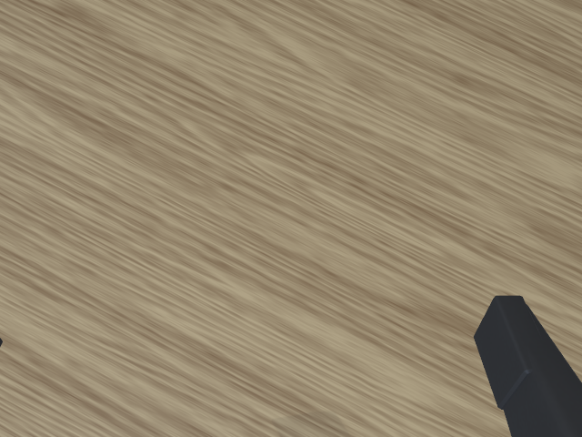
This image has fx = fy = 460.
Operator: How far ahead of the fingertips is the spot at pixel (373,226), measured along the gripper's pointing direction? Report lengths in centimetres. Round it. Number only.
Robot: 6
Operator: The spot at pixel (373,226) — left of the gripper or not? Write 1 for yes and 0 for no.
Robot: 0
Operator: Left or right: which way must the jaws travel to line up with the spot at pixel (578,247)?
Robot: right
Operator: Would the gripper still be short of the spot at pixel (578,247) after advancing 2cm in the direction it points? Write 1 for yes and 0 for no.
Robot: 1
